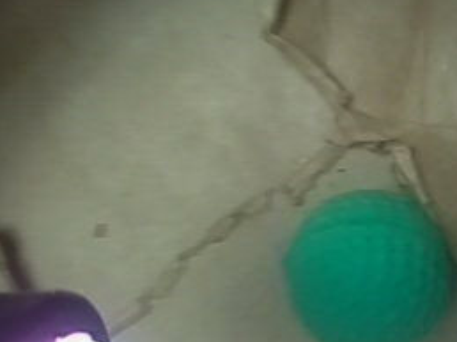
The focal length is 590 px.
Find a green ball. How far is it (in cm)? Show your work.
Position in the image: (367, 268)
Edge pixels: (286, 273), (450, 273)
Size in the image = 450 - 286 = 164 px
Physical size ≈ 3.9 cm
Depth = focal length × physical size / size in the image = 590 × 3.9 / 164 = 14.0 cm
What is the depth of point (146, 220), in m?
0.165
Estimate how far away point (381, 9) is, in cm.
16.6
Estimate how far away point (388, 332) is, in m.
0.131
